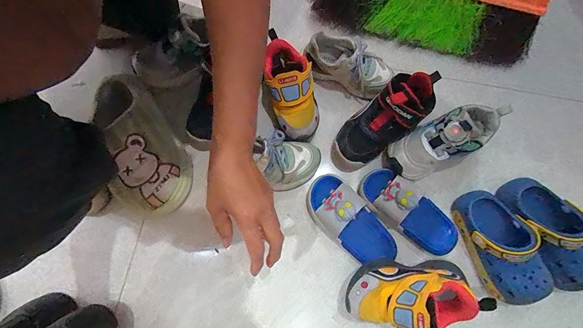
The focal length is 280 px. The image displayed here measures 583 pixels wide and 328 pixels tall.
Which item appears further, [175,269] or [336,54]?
[336,54]

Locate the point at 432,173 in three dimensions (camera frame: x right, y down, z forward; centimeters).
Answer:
(23.1, 1.5, 46.0)

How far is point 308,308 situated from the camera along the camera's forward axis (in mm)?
441

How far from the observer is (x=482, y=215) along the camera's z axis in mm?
440

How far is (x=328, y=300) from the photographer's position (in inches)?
17.47

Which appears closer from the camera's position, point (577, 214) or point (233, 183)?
point (233, 183)

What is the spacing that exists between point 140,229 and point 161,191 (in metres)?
0.087

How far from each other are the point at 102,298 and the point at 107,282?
24 millimetres

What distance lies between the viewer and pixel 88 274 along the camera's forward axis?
1.488 feet

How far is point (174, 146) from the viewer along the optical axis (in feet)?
1.520

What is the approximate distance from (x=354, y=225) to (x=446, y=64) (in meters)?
0.351

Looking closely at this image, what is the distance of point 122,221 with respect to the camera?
0.464 meters

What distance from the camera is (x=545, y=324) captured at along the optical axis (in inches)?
16.77

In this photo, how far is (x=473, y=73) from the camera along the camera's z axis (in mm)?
523

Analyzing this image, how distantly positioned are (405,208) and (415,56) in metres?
0.310

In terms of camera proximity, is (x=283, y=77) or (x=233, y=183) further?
(x=283, y=77)

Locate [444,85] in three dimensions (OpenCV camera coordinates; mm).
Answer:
(295, -152, 541)

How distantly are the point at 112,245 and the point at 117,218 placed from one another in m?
0.045

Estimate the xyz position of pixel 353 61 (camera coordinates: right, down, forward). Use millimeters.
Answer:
(102, -170, 463)

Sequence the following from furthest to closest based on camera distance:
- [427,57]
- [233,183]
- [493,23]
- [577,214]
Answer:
[427,57] > [493,23] > [577,214] > [233,183]

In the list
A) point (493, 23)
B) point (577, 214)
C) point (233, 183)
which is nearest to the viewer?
point (233, 183)

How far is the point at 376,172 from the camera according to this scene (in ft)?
1.539

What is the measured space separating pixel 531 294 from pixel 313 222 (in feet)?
1.109
